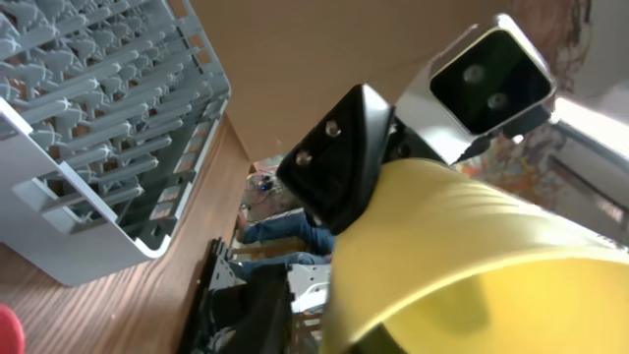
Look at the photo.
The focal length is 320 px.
Lining up the fingers on the yellow cup means moving them 7.6cm to the right and 1.0cm down.
The along-axis distance from the fingertips to the yellow cup works out to 1.0cm.
